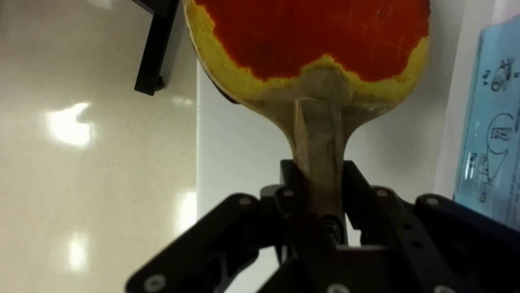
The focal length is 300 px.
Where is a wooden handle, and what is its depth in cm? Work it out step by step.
Pixel: (318, 125)
Endpoints: (295, 163), (342, 163)
Size in pixels = 342 − 295 = 47 px
Actual size ≈ 2.3 cm
Depth = focal length × actual size ÷ size in pixels = 300 × 2.3 ÷ 47 = 14.7 cm
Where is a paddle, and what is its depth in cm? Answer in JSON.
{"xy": [317, 61], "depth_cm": 15.2}
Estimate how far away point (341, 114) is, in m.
0.15
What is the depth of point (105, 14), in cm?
116.7
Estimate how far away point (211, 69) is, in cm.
14.7
